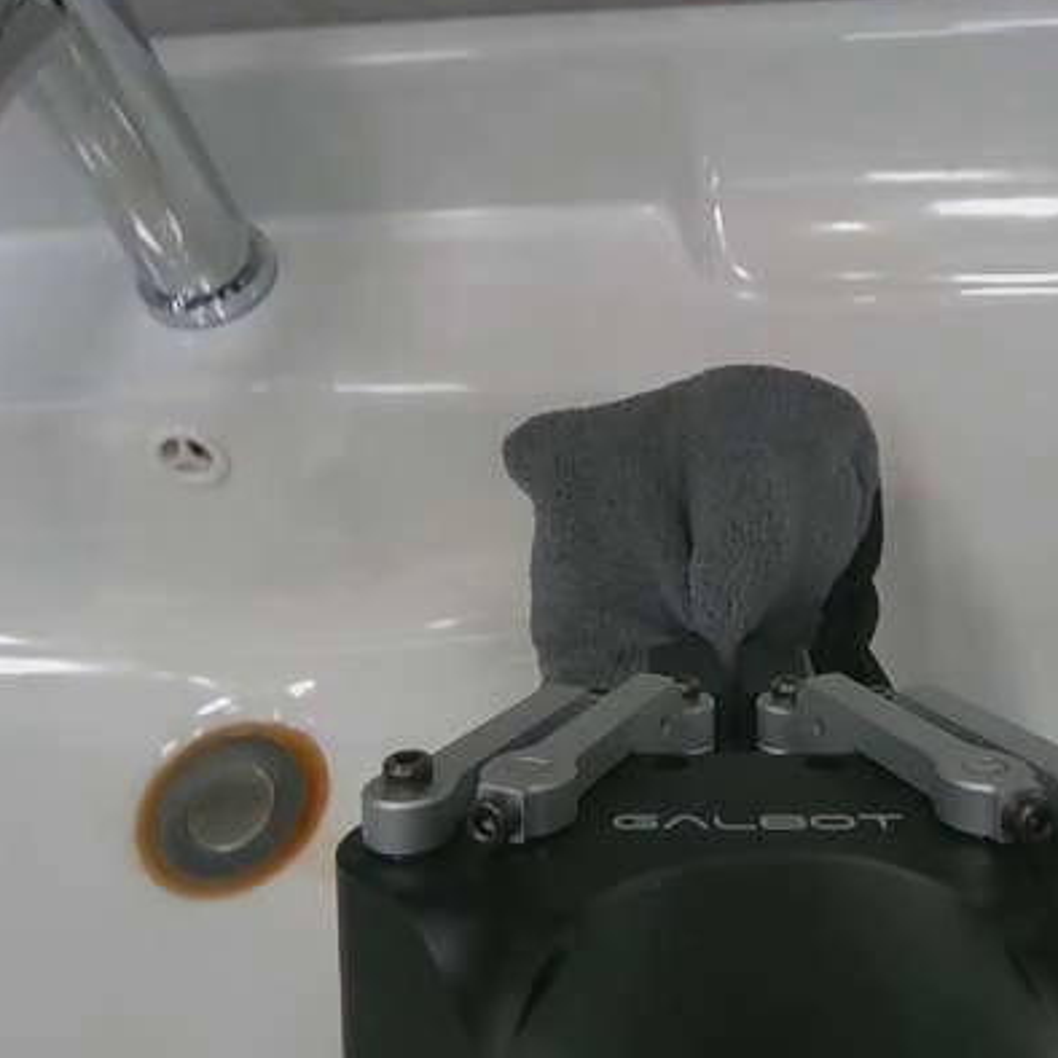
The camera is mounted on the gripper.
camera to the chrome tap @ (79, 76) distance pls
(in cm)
31.3 cm
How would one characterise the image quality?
Somewhat soft, with limited fine detail.
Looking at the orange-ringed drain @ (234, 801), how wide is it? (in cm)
7.1 cm
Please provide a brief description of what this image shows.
A black and silver robotic gripper is positioned at a grey cloth inside a glossy white sink, with a chrome tap at the upper left and a drain at the lower left.
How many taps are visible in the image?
There is one tap visible.
